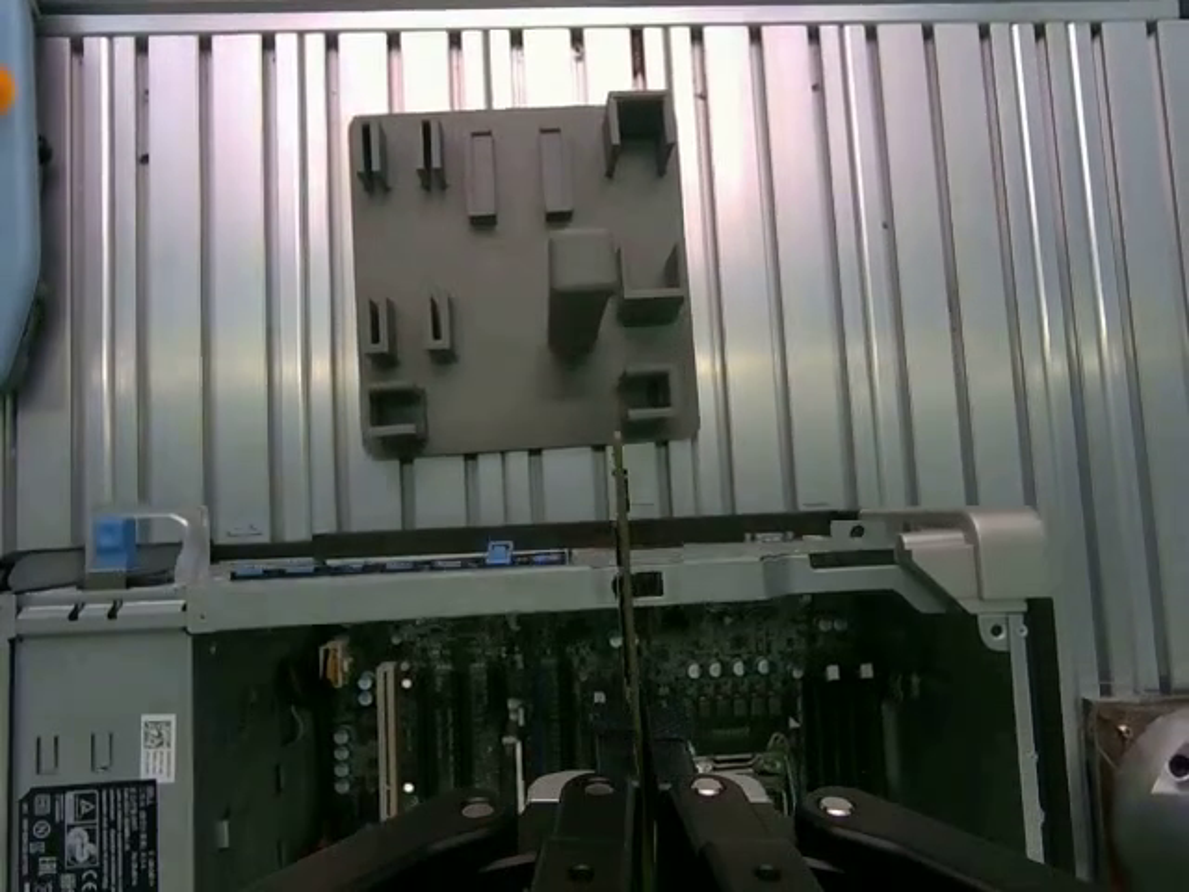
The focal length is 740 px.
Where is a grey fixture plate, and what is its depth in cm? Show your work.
Position in the image: (485, 357)
Edge pixels: (508, 111), (532, 448)
Span in the image = sqrt((532 - 508)^2 + (448 - 111)^2) = 338 px
Real span: about 21.5 cm
Distance from the camera = focal length * real span / span in the image = 740 * 21.5 / 338 = 47.1 cm
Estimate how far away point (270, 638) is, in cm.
35.6
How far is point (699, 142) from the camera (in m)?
0.484
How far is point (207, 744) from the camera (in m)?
0.289
